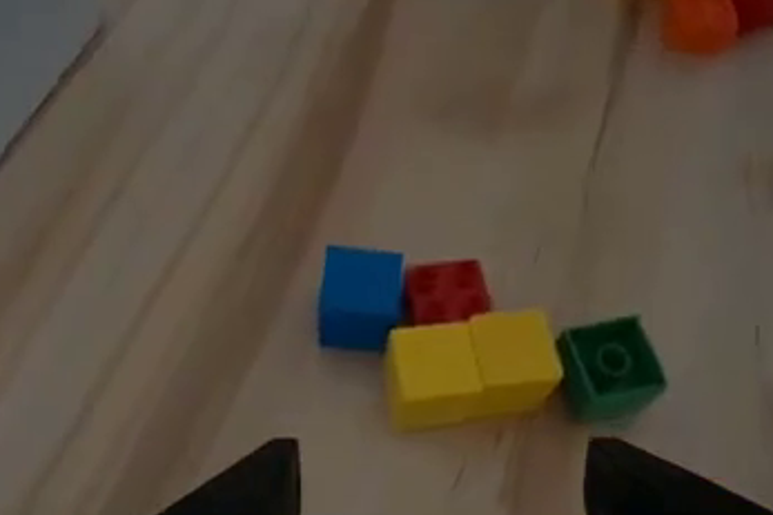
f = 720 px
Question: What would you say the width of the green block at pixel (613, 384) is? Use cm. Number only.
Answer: 3.7

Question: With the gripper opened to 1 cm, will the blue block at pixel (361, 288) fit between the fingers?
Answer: Nope.

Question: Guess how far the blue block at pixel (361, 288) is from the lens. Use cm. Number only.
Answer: 27.7

